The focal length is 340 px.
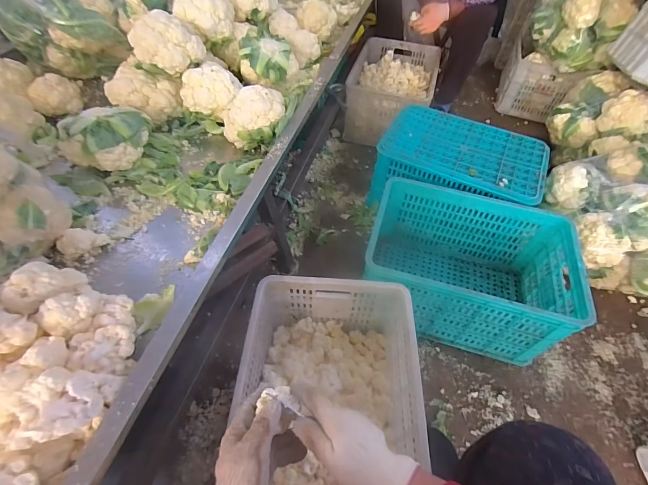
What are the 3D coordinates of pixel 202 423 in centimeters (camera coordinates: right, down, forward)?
(-30.0, 44.7, 83.9)

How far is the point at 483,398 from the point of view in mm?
892

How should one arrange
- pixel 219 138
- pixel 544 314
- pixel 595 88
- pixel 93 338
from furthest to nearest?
pixel 595 88
pixel 219 138
pixel 544 314
pixel 93 338

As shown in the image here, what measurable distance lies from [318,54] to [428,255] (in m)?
0.758

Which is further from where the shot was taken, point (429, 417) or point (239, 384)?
point (429, 417)

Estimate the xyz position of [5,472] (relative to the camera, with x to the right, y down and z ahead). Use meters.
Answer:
(-0.364, 0.263, 0.388)

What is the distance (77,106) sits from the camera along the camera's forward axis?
102.1cm

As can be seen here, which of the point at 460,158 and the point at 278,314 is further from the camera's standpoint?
the point at 460,158

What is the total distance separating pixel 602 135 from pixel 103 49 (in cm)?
172.5

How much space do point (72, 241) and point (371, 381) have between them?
70.9 cm

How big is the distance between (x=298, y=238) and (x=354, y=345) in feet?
1.419

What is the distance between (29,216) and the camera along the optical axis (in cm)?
61.3

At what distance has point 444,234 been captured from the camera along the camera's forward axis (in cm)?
109.4

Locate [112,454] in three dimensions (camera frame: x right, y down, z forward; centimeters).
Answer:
(-26.5, 26.6, 42.6)

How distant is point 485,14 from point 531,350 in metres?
1.293

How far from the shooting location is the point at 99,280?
2.150 ft

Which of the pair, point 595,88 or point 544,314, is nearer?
point 544,314

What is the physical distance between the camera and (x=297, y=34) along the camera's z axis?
3.577ft

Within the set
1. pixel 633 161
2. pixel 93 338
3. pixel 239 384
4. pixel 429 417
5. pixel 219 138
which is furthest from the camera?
pixel 633 161

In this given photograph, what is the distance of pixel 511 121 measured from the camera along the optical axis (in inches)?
68.20

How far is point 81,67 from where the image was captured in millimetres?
1110

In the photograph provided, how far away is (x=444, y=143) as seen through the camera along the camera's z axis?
3.699 ft

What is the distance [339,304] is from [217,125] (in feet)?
1.952
